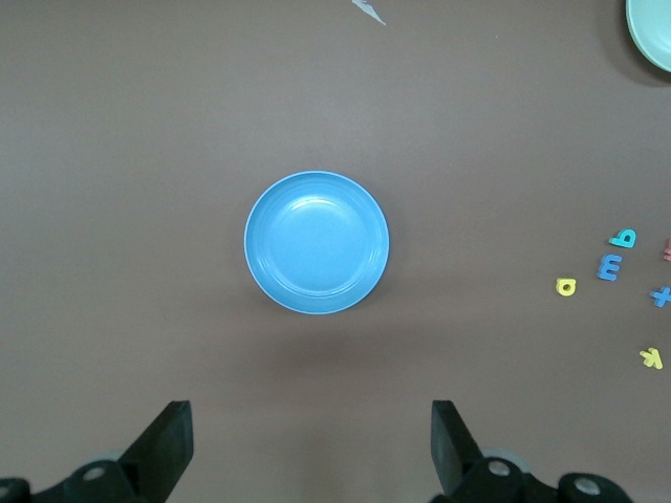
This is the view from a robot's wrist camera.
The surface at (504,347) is 0.000 metres above the table.
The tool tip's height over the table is 0.420 metres.
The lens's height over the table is 0.573 metres.
